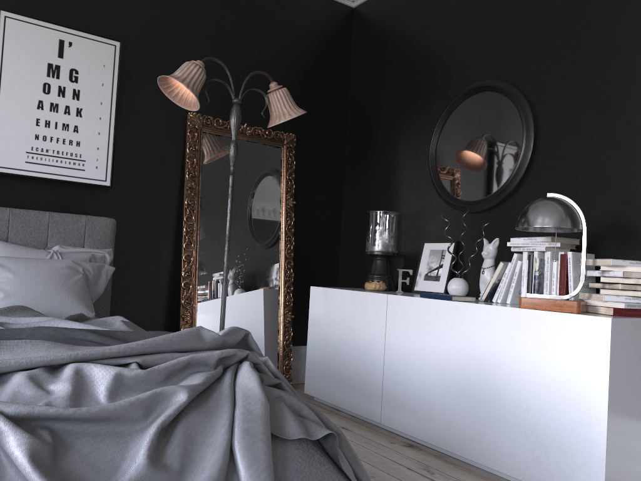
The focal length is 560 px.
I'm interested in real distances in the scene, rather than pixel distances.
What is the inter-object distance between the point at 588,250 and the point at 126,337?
255 cm

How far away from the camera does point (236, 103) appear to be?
3866 millimetres

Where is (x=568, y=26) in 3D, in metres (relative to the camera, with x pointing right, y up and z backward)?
(1.52, 1.38, -3.40)

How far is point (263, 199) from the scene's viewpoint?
15.3ft

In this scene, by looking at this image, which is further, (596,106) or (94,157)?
(94,157)

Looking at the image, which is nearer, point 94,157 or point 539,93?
point 539,93

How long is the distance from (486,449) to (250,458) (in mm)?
1794

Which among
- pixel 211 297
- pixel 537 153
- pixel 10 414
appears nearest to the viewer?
pixel 10 414

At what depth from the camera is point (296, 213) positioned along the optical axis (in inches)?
195

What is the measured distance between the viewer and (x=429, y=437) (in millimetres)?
3242

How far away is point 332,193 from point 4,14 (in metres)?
2.85

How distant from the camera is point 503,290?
3.24m

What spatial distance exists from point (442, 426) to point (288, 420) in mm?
1678

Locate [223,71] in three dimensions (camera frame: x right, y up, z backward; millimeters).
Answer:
(-792, 1472, -4542)

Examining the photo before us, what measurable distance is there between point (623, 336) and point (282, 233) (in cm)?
287

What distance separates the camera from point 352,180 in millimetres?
5130

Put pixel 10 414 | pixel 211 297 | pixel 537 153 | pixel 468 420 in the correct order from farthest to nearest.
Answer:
pixel 211 297 → pixel 537 153 → pixel 468 420 → pixel 10 414

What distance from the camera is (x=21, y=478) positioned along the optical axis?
4.26 feet

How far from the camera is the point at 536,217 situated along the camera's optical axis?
2.71m

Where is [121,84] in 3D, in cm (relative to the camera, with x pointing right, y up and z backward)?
(-147, 123, -409)

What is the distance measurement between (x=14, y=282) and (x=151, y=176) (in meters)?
1.44

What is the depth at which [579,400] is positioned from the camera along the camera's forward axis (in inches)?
98.5

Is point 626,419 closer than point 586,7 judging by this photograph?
Yes
